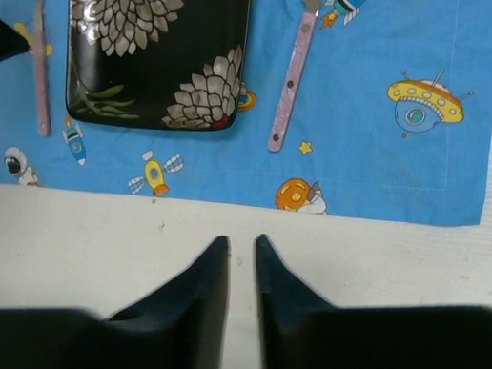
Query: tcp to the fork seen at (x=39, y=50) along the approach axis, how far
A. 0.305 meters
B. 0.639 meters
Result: A. 0.305 meters
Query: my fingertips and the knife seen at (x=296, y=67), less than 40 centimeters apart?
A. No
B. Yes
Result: B. Yes
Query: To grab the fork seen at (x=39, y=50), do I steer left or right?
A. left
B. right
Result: A. left
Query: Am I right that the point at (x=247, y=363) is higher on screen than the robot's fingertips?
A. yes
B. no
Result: B. no
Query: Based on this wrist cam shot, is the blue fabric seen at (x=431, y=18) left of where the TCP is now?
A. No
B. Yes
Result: A. No
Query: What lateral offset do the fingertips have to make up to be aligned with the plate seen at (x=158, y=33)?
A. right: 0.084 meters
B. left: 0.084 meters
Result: B. left: 0.084 meters
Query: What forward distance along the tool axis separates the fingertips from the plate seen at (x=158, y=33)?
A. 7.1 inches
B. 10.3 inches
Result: B. 10.3 inches
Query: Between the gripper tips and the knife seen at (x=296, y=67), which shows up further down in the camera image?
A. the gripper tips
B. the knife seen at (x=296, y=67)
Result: A. the gripper tips
